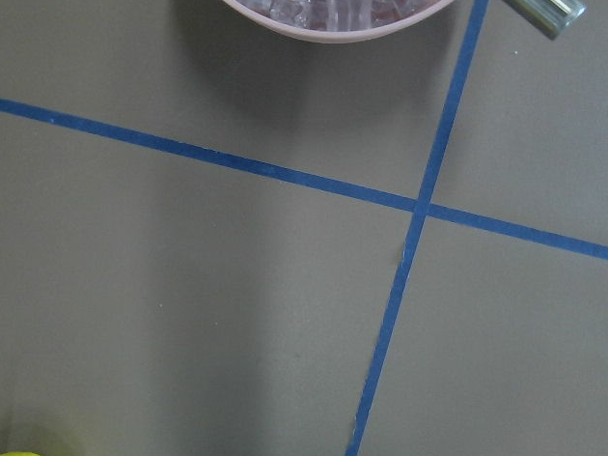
**distance from camera to pixel (x=273, y=366) in millimetres?**
363

**Estimate the distance that separates pixel (x=454, y=424) and pixel (x=446, y=19). Report lengths in millimetres.**
315

**Work out how far pixel (x=286, y=352) is from the camera's viewpoint. Report lengths in millimetres.**
361

**Estimate, in the real 3D scene, the distance from pixel (x=303, y=195) to pixel (x=475, y=60). Report lengths in millimetres.**
160

